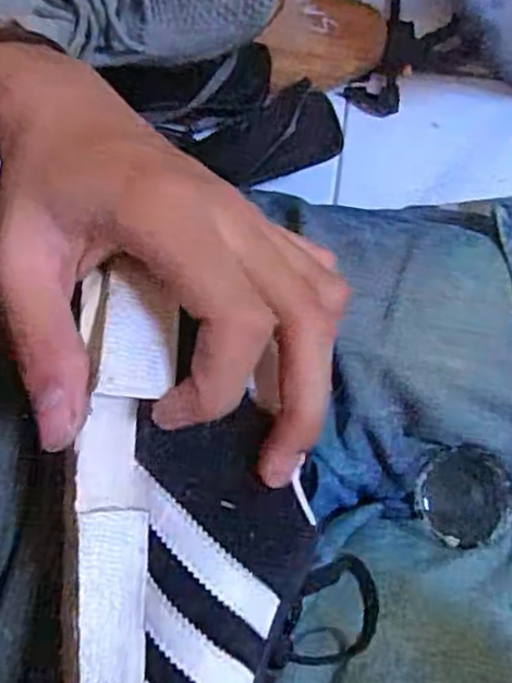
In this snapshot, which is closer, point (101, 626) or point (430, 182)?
point (101, 626)

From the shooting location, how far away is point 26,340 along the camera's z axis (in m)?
0.207

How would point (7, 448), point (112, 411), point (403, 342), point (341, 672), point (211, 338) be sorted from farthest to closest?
point (403, 342) > point (341, 672) > point (7, 448) > point (112, 411) > point (211, 338)

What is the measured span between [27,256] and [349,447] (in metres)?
0.207

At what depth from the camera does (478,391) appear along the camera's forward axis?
13.62 inches

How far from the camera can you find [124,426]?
22.5cm

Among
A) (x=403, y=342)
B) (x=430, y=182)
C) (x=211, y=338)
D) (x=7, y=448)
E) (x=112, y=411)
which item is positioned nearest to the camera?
(x=211, y=338)

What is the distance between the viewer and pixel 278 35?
1.710 feet

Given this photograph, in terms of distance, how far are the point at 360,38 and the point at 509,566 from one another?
15.39 inches

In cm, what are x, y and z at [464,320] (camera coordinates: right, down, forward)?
(10.7, -1.1, 35.3)

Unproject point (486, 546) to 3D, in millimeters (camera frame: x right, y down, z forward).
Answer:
(114, 101, 346)

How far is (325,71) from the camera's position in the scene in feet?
1.735

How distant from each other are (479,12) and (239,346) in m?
0.447

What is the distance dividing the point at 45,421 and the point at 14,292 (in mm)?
40

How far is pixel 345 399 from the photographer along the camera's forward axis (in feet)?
1.154

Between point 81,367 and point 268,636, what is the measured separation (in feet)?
0.356

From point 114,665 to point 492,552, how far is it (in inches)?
7.76

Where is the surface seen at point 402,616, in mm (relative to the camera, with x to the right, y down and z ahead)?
(67, 124, 321)

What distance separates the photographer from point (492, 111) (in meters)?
0.547

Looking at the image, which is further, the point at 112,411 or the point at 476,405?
the point at 476,405

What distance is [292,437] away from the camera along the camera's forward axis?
211 millimetres

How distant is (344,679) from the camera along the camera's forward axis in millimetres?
311

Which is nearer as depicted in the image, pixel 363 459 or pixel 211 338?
pixel 211 338
